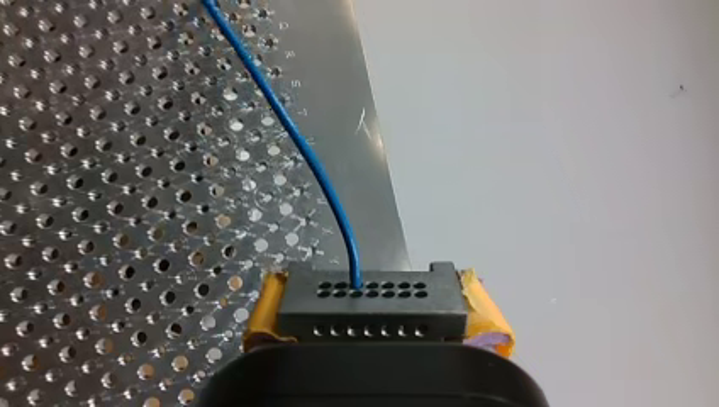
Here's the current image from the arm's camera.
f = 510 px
the spot at pixel [241, 270] distance from the spot at pixel [568, 180] (cm): 24.8
the spot at pixel [241, 270]/the spot at pixel [638, 329] farther from lens: spot at pixel [638, 329]
measured depth of the spot at pixel [365, 21] (cm): 36.6
depth to the spot at pixel [516, 295] (cm): 37.3
lens-to-spot at pixel [568, 180] distance (cm): 38.6
